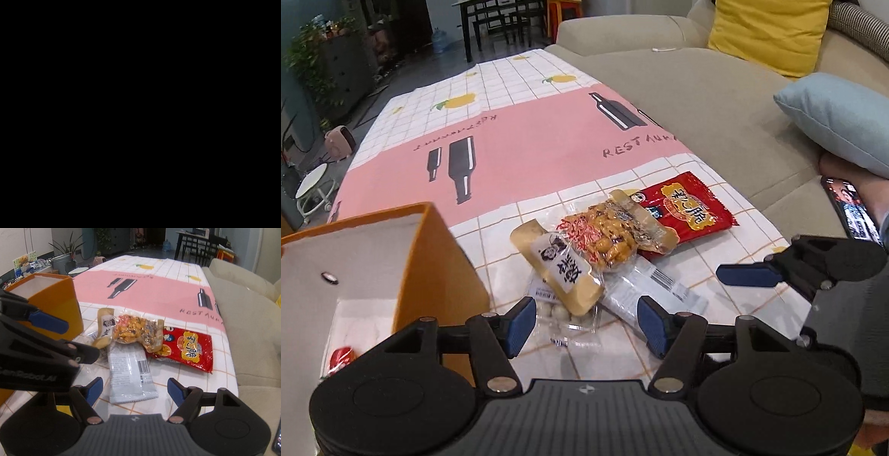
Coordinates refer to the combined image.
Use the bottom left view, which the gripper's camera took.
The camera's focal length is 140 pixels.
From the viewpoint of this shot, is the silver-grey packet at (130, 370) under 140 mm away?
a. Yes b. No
b.
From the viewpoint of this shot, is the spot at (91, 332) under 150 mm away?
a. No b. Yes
a.
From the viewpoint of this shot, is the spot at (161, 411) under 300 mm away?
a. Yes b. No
a.
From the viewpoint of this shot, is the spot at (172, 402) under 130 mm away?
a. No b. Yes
a.
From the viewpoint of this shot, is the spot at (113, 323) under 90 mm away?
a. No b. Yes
a.
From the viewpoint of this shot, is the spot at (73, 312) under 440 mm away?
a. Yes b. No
a.
